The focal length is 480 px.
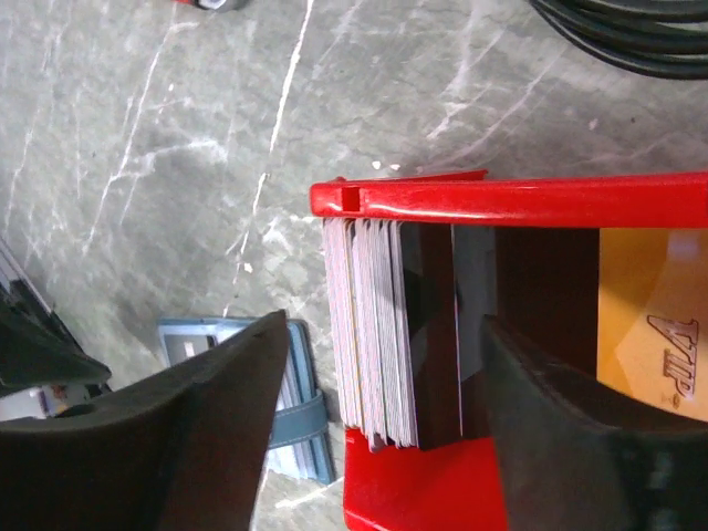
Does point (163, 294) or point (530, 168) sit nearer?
point (530, 168)

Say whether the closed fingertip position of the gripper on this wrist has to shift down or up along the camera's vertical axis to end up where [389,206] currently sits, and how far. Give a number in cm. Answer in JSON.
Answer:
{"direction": "up", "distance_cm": 3.4}

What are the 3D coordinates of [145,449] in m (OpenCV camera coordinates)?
(-0.029, 0.026, 0.071)

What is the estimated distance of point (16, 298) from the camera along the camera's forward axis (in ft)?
1.98

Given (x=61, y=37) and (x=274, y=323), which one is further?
(x=61, y=37)

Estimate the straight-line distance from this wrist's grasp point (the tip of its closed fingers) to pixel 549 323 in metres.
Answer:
0.06

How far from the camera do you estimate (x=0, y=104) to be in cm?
52.4

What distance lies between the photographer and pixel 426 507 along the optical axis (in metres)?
0.17

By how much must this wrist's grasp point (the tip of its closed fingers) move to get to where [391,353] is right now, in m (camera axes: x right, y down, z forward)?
(0.004, 0.012, 0.017)

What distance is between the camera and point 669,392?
147mm

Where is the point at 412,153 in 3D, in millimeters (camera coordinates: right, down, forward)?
(26, -50, 211)

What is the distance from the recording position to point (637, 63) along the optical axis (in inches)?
5.67

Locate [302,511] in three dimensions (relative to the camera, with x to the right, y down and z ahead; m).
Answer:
(-0.034, 0.166, 0.327)

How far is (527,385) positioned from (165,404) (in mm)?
65

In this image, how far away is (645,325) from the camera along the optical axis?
148 mm

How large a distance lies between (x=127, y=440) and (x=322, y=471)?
0.25 m

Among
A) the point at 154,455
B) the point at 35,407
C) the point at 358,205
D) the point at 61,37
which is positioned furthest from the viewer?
the point at 35,407

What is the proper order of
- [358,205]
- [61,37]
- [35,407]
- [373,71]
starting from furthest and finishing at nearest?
[35,407], [61,37], [373,71], [358,205]

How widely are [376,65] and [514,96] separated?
0.223 feet

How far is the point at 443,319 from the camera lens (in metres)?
0.17

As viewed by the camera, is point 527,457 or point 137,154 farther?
point 137,154

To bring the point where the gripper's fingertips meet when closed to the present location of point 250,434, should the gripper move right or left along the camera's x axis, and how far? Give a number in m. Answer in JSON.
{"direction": "left", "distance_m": 0.033}

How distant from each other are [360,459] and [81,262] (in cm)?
39.8

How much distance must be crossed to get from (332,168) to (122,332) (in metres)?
0.31

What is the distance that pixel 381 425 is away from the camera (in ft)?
0.58

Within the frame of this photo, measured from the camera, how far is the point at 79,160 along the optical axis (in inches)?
17.09
